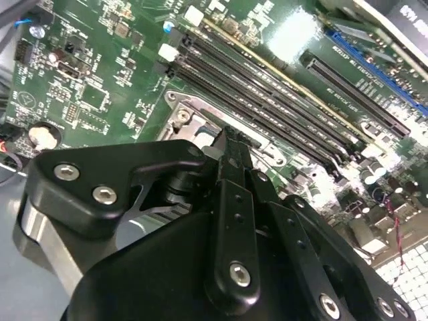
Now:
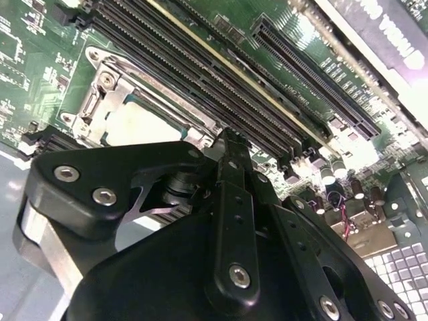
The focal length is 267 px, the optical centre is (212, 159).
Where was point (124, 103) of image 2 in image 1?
[195, 135]
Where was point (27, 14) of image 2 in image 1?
[119, 71]
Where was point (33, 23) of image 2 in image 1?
[123, 78]
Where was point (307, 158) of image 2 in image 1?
[352, 162]
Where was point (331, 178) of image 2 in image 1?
[372, 178]
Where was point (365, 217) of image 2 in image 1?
[406, 208]
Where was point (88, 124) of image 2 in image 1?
hidden
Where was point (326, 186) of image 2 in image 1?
[368, 185]
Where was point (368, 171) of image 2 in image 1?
[401, 168]
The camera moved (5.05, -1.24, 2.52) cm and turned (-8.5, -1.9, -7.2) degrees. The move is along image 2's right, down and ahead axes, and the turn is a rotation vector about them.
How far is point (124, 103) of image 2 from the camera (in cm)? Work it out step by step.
In image 1: (195, 135)
Lens distortion: small
Corrected for the turn = (195, 135) rotated by (8.5, 1.9, 7.2) degrees = (209, 93)
Shift in x = 209 - 124 = 85 px
Pixels from centre = 209 - 212 = -3 px
Depth = (focal length × move right - pixels from centre × move ahead) / shift = (267 × 5.05 - (-3) × 2.52) / 85 = (1348.35 - (-7.56)) / 85 = 1355.91 / 85 = 16.0 cm
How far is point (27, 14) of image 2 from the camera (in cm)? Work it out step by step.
In image 1: (119, 71)
Lens distortion: small
Corrected for the turn = (119, 71) rotated by (8.5, 1.9, 7.2) degrees = (138, 14)
Shift in x = 138 - 27 = 111 px
Pixels from centre = 138 - 212 = -74 px
Depth = (focal length × move right - pixels from centre × move ahead) / shift = (267 × 5.05 - (-74) × 2.52) / 111 = (1348.35 - (-186.48)) / 111 = 1534.83 / 111 = 13.8 cm
